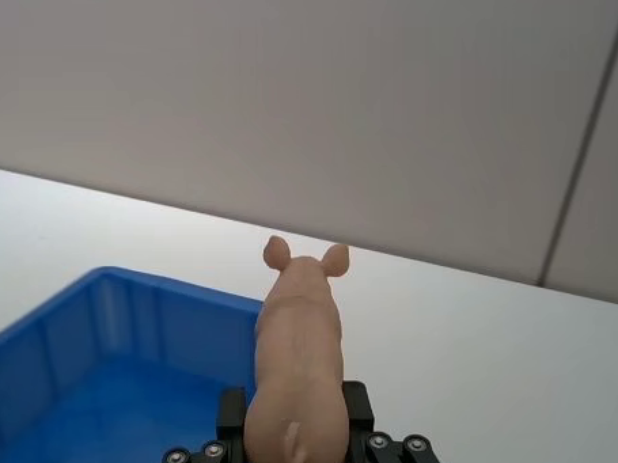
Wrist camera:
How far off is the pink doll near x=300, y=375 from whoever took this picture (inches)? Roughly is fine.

Around 6 inches.

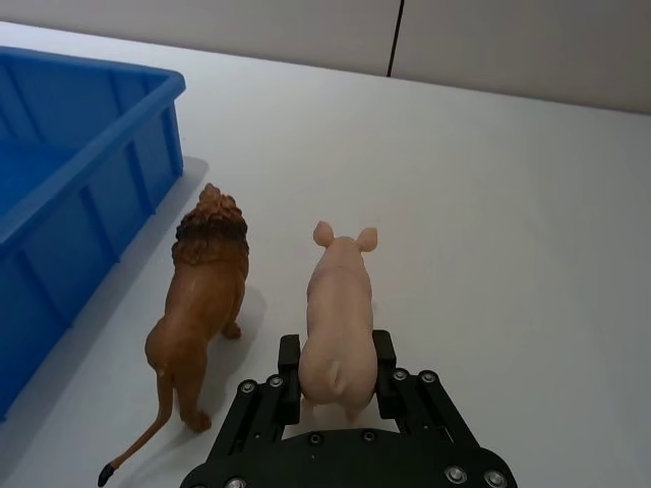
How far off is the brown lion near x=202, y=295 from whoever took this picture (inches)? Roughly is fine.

Around 6 inches.

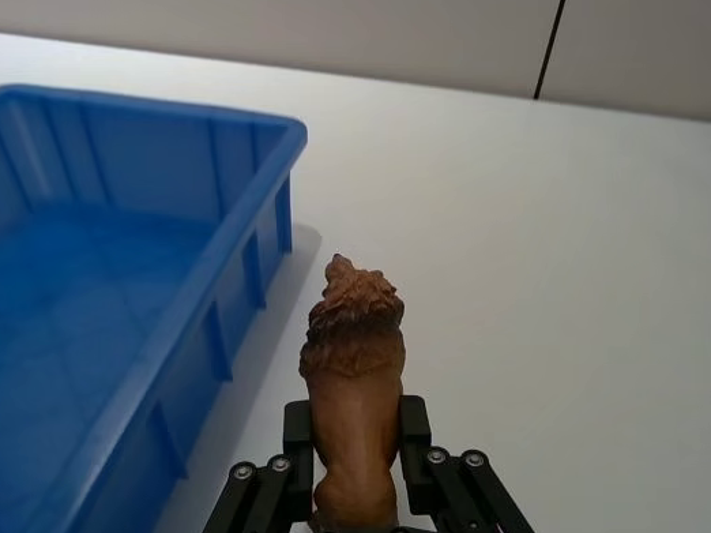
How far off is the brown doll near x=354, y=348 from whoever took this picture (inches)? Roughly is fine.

Around 6 inches.

